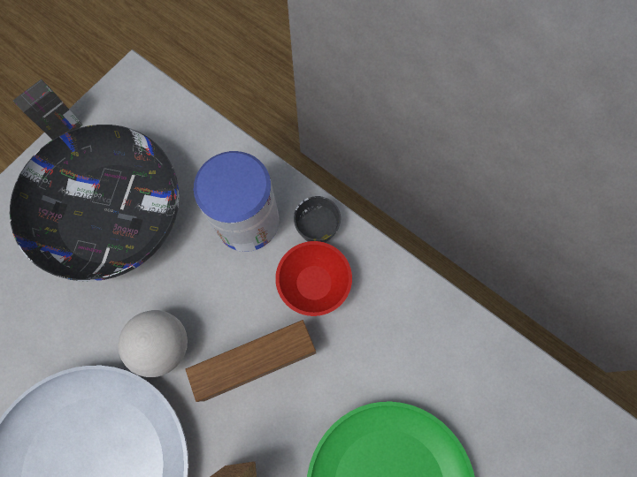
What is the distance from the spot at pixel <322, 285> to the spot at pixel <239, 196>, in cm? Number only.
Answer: 14.6
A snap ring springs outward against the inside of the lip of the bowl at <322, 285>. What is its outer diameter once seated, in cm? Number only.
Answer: 7.3
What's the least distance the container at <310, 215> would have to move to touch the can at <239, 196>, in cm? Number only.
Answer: 1.8
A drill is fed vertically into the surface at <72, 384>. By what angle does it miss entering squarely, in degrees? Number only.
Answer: 30
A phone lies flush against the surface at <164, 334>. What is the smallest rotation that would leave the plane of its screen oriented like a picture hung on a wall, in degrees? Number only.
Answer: 54
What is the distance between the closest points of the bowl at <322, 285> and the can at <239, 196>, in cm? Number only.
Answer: 2.9
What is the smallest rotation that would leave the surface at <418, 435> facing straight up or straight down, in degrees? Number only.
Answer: 16
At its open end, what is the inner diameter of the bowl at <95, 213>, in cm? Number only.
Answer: 17.6
